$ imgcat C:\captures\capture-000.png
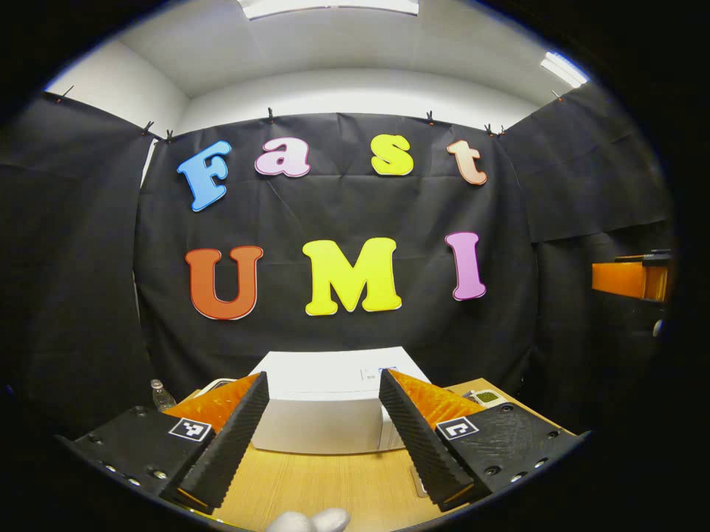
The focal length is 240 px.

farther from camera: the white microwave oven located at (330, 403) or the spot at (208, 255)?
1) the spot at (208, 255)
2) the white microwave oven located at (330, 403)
1) the spot at (208, 255)
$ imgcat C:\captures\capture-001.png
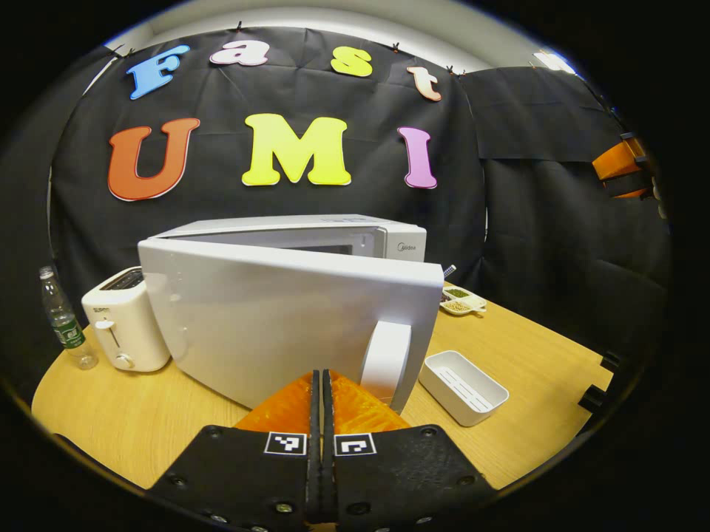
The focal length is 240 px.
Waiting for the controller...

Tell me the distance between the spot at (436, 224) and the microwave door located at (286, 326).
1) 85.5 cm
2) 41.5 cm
1) 85.5 cm
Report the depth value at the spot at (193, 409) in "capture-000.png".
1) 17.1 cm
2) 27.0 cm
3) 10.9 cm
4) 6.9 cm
4) 6.9 cm
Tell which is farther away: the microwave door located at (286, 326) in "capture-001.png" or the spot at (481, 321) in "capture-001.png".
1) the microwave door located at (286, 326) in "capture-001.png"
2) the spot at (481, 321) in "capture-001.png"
2) the spot at (481, 321) in "capture-001.png"
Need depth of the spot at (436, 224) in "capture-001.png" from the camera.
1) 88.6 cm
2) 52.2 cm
1) 88.6 cm
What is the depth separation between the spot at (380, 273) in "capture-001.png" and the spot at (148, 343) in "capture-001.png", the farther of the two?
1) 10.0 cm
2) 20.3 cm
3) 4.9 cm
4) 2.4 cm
1) 10.0 cm
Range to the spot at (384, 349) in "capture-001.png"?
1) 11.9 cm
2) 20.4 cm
1) 11.9 cm
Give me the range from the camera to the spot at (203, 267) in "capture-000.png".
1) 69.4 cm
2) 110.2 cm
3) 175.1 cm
1) 69.4 cm
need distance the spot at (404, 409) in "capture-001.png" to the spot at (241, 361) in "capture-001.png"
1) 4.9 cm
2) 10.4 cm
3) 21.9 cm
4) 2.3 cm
3) 21.9 cm
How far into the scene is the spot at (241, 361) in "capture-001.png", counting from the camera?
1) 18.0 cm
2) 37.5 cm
1) 18.0 cm
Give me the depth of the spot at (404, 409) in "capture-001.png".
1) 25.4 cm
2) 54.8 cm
1) 25.4 cm
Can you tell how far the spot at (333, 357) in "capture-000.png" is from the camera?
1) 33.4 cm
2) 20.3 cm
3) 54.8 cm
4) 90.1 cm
3) 54.8 cm
